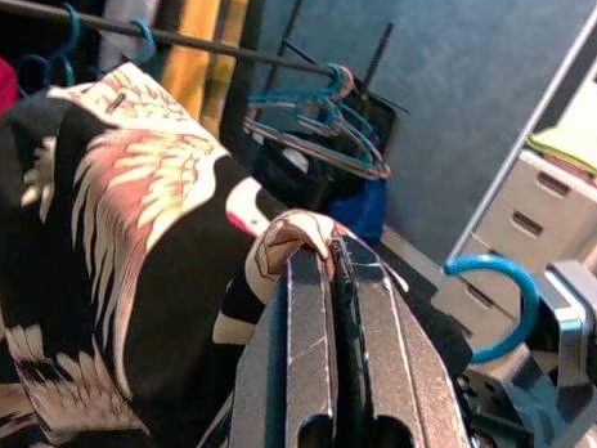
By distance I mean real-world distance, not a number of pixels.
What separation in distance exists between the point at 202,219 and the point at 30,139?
0.354 ft

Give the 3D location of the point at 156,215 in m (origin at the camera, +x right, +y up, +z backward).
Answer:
(-0.041, 0.003, -0.149)

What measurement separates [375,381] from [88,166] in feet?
0.49

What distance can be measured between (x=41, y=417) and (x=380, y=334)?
15.8cm

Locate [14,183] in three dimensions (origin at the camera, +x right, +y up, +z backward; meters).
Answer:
(-0.116, 0.017, -0.206)

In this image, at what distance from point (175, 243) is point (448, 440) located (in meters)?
0.10

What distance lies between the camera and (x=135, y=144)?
0.18 metres

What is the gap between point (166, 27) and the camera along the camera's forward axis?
0.72 m

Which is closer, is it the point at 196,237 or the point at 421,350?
the point at 421,350

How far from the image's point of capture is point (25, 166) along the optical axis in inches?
8.12

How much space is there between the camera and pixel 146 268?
0.464ft

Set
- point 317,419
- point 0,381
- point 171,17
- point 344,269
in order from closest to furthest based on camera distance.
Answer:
point 317,419, point 344,269, point 0,381, point 171,17

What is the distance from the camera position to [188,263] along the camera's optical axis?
137 mm

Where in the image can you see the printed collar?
(287, 242)

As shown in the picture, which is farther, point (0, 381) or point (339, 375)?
point (0, 381)

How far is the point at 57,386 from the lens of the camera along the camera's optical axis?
19.5 cm

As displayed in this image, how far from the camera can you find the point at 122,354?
5.59 inches

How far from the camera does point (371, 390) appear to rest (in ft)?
0.23
